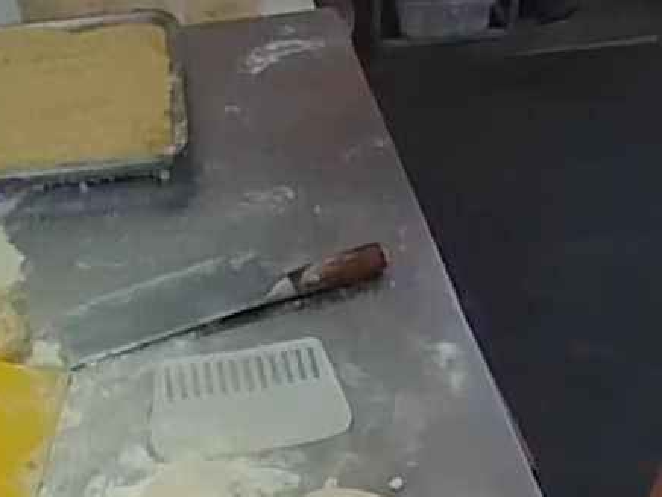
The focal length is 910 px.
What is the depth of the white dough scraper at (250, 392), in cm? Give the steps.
Edges: (149, 421), (345, 393)
Actual span ~ 17.1 cm
Span in the image = sqrt((345 - 149)**2 + (421 - 393)**2) = 198 px
Distance from the camera = focal length * actual span / span in the image = 910 * 17.1 / 198 = 78.6 cm
